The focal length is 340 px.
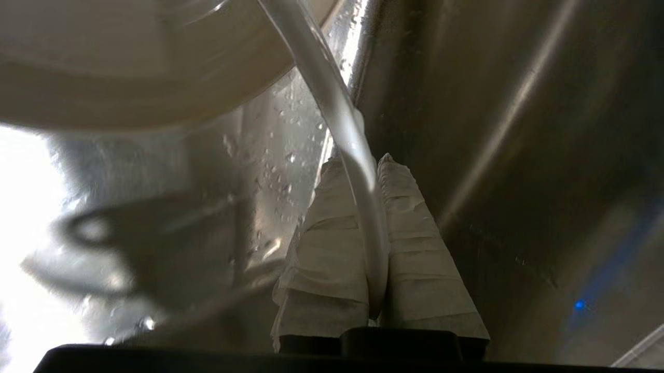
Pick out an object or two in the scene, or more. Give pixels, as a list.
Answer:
- white spoon [332, 98]

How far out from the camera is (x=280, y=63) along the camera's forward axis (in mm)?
154

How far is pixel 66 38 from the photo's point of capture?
0.109 metres

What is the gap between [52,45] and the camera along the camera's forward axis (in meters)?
0.108

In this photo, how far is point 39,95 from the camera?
0.108 meters
